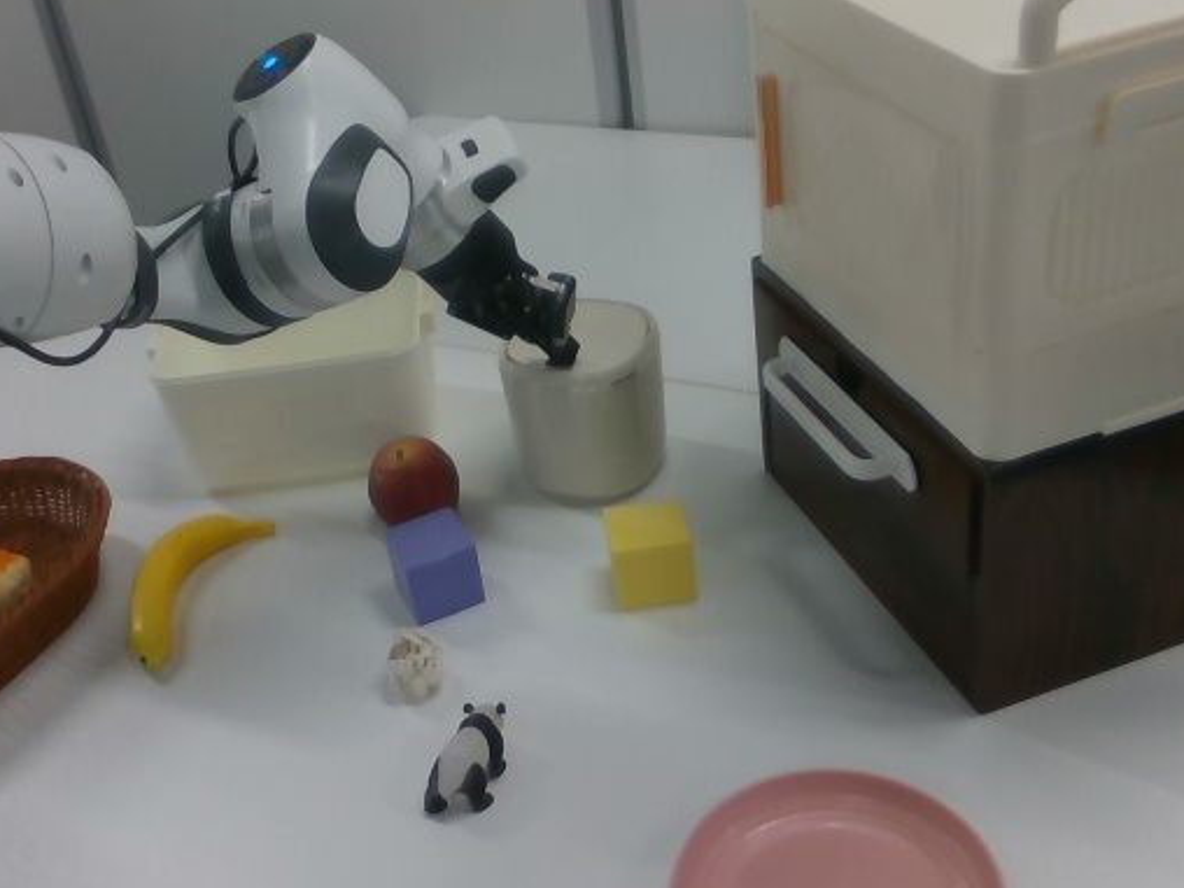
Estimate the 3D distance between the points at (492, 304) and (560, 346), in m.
0.072
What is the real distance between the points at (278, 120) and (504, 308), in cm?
25.3
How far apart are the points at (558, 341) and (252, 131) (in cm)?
32.2
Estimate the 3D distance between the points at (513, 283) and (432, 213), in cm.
10.1
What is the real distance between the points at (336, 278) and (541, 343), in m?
0.284
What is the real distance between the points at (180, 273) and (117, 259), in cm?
20.4
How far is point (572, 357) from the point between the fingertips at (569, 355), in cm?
1.4
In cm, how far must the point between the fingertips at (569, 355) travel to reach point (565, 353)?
1.9
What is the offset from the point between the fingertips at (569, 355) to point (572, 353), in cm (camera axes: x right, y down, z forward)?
0.2, -0.1, -2.1
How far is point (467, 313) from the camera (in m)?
1.146
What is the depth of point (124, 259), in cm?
73.9
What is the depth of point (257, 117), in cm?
91.7
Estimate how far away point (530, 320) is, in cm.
111.3
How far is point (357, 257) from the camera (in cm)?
90.4
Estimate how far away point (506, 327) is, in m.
1.132
